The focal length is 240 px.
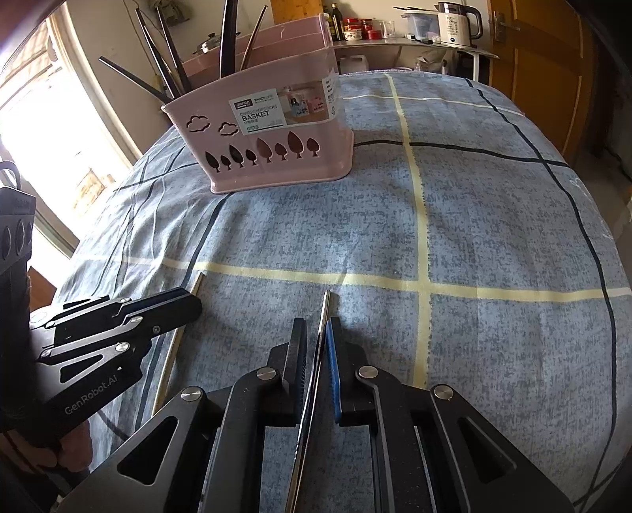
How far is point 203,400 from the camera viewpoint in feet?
0.207

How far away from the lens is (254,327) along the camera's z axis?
0.451 ft

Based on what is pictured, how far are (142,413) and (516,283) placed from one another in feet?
0.862

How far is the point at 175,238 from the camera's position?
200 millimetres

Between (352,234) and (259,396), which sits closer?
(259,396)

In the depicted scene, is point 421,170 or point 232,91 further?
point 421,170

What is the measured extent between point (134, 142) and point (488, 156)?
1.572 meters

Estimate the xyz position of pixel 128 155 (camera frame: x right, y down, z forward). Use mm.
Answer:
(-1113, -655, 1026)

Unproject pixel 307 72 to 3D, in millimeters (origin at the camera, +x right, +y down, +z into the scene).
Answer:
(-4, -126, 122)

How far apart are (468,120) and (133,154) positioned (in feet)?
5.280

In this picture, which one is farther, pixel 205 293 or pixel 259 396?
pixel 205 293

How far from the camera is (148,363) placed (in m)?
0.138

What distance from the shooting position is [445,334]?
10.8 centimetres

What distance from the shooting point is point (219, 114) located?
15.5cm

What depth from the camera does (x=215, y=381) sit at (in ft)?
0.405

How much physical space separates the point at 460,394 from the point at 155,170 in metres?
0.466

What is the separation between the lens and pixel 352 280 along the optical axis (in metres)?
0.139
